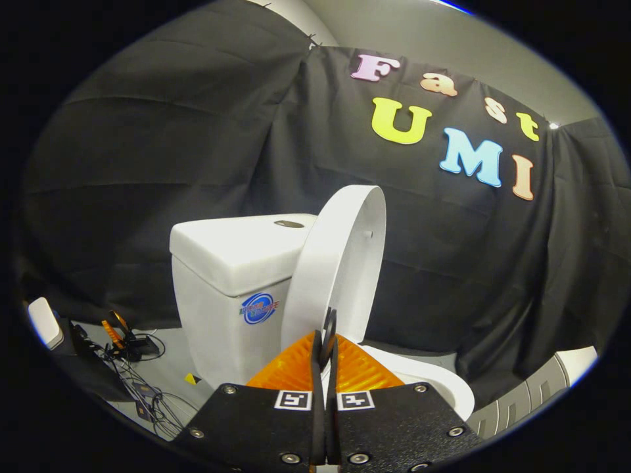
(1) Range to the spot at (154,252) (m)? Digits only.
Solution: 0.663
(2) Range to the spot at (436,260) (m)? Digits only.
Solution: 0.878
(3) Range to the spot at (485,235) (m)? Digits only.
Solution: 0.812
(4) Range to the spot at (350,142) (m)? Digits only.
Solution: 0.956
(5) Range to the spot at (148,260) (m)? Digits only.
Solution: 0.646
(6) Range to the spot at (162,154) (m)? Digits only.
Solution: 0.586
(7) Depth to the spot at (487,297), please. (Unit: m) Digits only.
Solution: 0.821
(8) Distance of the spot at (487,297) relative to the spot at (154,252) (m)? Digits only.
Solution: 1.558
